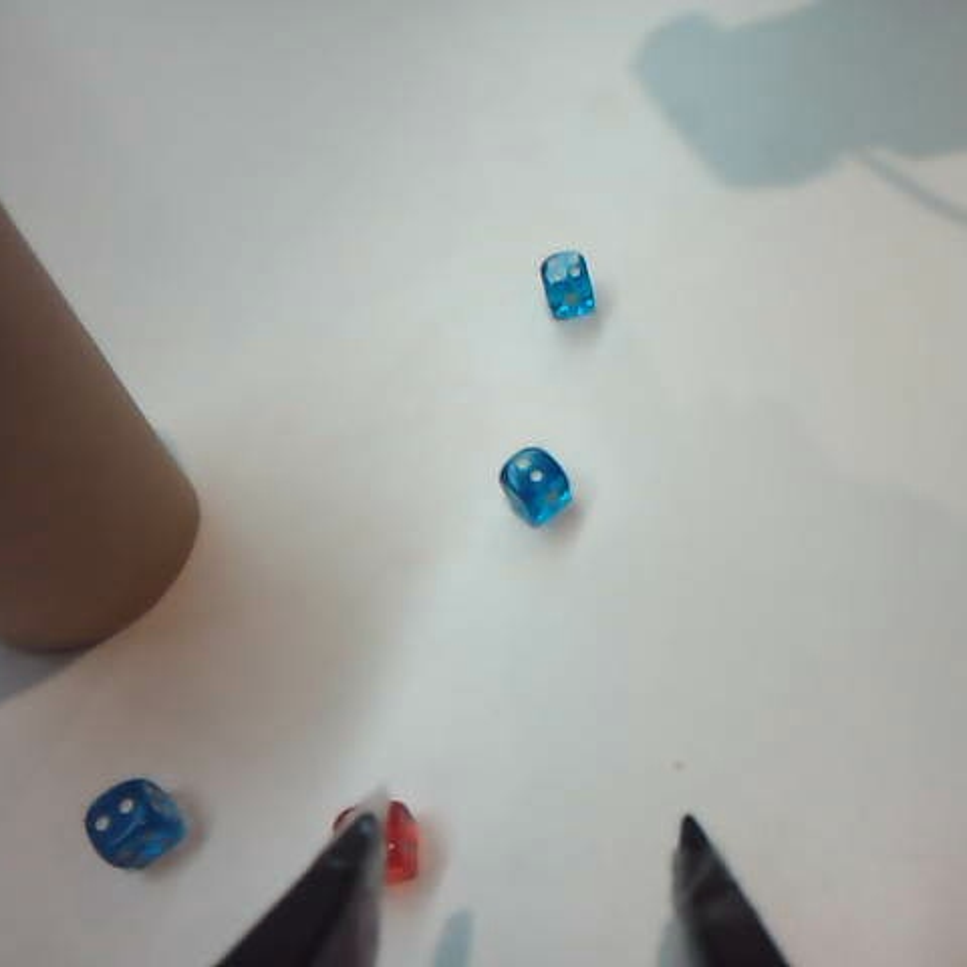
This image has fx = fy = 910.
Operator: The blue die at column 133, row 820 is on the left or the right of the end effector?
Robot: left
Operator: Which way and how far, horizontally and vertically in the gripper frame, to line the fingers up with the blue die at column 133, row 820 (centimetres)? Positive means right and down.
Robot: (-7.7, 5.3)
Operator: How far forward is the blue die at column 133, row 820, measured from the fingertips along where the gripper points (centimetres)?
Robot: 4.9
